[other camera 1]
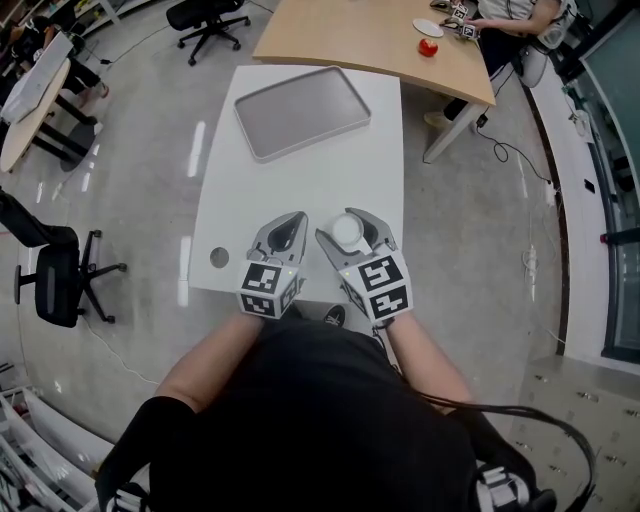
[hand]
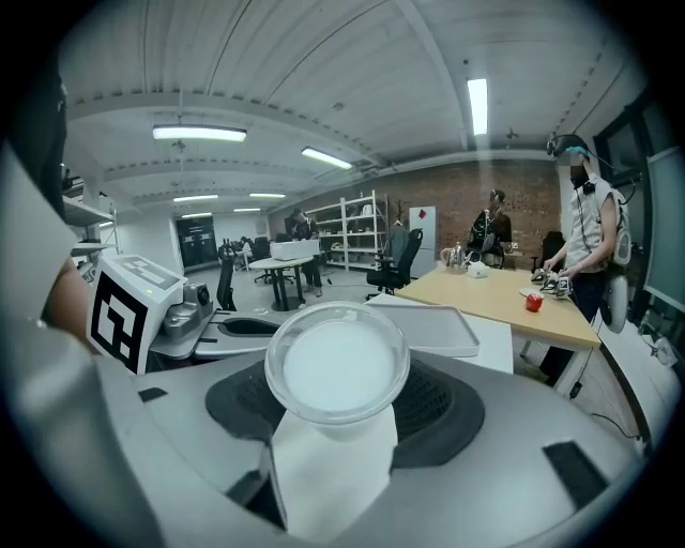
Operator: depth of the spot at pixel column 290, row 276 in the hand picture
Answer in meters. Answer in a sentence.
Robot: The spot at pixel column 290, row 276 in the hand picture sits about 4.03 m away.
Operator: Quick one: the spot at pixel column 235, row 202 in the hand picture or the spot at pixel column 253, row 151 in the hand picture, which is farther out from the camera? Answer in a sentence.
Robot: That would be the spot at pixel column 235, row 202 in the hand picture.
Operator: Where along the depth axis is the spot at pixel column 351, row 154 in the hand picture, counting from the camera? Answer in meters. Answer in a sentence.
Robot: It's about 3.16 m away.
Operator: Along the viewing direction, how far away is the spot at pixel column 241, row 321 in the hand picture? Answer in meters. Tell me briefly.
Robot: 0.14 m.
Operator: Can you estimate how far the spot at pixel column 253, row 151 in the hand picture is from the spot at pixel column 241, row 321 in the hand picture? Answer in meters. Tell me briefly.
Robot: Best guess: 3.71 m.
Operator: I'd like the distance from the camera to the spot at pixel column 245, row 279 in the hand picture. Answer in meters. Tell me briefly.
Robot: Looks like 4.20 m.
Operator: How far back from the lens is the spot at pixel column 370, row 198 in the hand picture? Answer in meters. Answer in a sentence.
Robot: That's 3.48 m.
